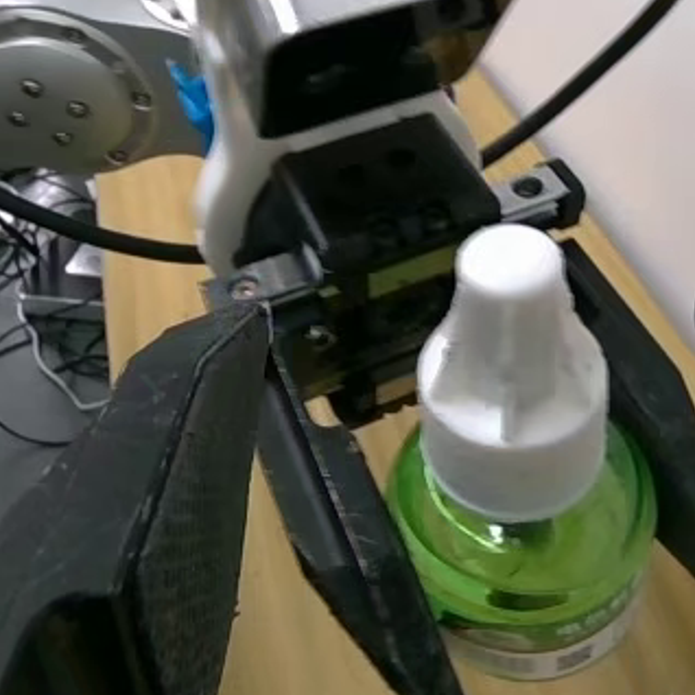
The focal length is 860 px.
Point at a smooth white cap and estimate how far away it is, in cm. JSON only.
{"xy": [514, 379], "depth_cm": 11.1}
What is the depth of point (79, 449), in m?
0.071
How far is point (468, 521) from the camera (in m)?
0.128
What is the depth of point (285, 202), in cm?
16.3
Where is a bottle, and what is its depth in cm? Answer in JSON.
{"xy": [519, 495], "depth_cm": 11.9}
